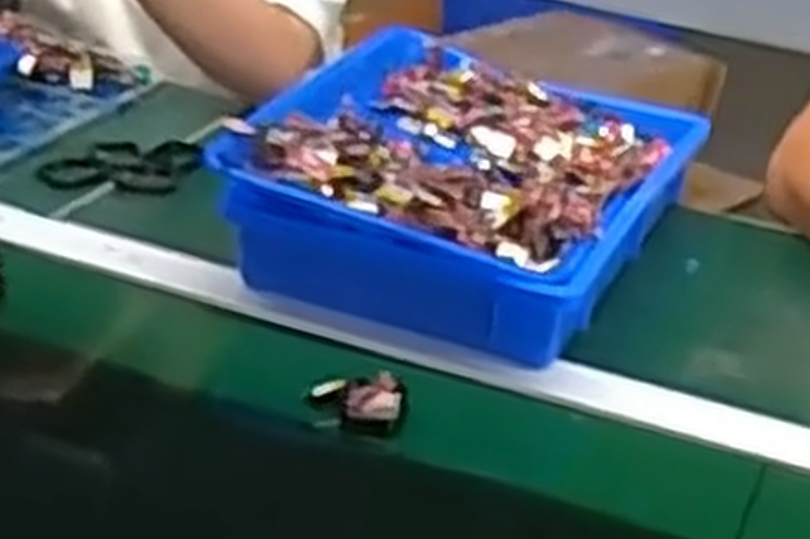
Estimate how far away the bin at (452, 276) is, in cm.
101.6
